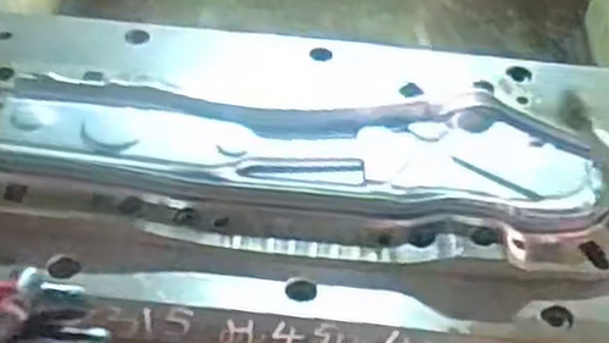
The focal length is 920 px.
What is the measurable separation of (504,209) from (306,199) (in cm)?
13.0

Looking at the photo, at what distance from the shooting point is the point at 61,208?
0.589 m

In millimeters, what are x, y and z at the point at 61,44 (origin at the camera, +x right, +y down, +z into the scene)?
(-189, -98, 721)

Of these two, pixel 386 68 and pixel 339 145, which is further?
pixel 386 68

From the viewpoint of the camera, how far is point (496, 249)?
1.937ft

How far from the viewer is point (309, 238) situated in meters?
0.592

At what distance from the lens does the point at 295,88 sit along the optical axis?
71.2 centimetres

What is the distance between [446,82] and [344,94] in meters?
0.078

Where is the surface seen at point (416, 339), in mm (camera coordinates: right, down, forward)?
(69, 105, 569)

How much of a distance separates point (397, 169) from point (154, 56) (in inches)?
8.62

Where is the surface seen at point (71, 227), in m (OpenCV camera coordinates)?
(-0.149, 0.036, 0.583)

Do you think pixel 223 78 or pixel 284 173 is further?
pixel 223 78

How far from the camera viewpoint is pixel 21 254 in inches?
22.42

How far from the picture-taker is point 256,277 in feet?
1.891

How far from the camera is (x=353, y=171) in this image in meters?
0.621

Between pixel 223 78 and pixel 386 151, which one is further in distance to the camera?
pixel 223 78

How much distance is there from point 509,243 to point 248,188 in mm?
172

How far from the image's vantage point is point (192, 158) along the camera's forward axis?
0.614 m

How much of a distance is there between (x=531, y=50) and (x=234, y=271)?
1.104 metres

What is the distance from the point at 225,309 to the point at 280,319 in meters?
0.035

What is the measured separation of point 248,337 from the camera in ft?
1.872
